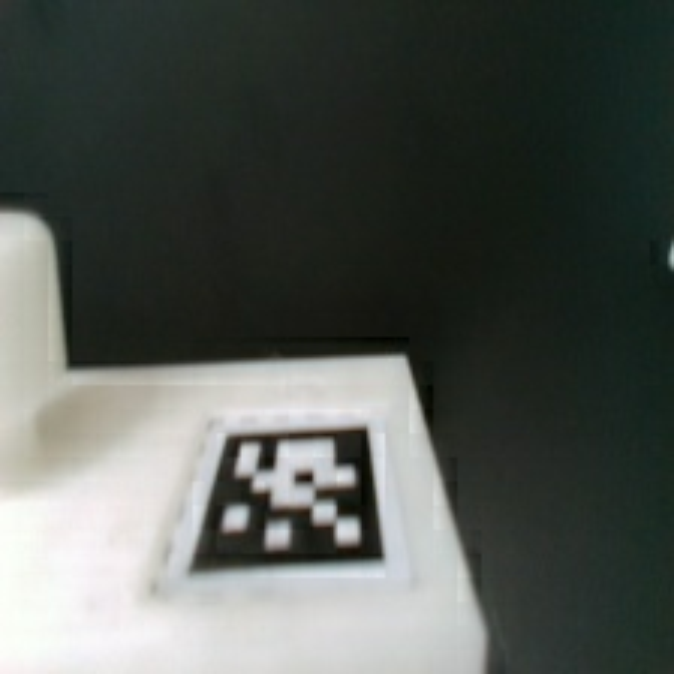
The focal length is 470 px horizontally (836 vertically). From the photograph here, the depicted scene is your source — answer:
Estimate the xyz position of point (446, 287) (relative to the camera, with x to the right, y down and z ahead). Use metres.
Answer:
(0.022, -0.005, 0.100)

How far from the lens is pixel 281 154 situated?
0.095m

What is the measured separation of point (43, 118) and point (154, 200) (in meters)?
0.022

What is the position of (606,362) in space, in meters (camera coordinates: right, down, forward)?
(0.057, 0.004, 0.103)

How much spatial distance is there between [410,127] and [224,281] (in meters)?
0.042

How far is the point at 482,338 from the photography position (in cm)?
10.2

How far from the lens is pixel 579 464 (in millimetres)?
107

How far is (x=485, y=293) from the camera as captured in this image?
0.329ft

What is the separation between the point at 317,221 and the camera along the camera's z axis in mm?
97

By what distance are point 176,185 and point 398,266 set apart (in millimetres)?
46

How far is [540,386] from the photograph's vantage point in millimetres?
104

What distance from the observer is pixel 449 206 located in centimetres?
9.7

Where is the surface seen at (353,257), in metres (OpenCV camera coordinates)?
(0.002, -0.009, 0.098)

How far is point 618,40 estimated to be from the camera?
9.4cm

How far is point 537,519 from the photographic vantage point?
4.26 inches

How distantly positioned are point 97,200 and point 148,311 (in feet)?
0.051

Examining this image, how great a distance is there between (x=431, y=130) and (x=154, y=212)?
0.056 meters
